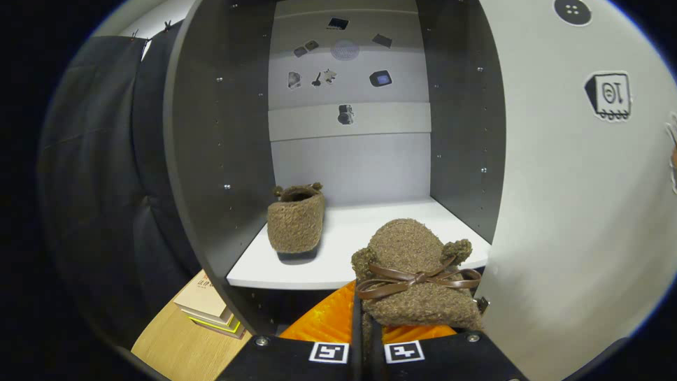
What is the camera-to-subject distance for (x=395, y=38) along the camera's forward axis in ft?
1.270

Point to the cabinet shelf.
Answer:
[366,238]

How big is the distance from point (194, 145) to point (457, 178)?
386 mm

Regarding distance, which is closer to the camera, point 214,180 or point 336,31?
point 214,180

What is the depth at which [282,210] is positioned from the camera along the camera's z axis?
0.260 meters

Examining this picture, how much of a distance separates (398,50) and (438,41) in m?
0.103

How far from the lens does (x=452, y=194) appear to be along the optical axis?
369mm

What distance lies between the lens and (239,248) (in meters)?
0.295

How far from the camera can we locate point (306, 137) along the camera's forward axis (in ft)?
1.492

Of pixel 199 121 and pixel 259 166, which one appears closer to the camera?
pixel 199 121

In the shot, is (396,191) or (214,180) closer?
(214,180)

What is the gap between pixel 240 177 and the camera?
327 millimetres

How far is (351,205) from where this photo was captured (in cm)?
46.9

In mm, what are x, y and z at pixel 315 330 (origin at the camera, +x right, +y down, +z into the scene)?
(-12, 73, 85)

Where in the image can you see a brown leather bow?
(411, 278)

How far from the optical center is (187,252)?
2.569 ft

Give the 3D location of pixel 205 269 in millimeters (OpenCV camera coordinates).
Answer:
(-156, 103, 217)

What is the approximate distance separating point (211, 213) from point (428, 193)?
425 millimetres

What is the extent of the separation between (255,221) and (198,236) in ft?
0.503
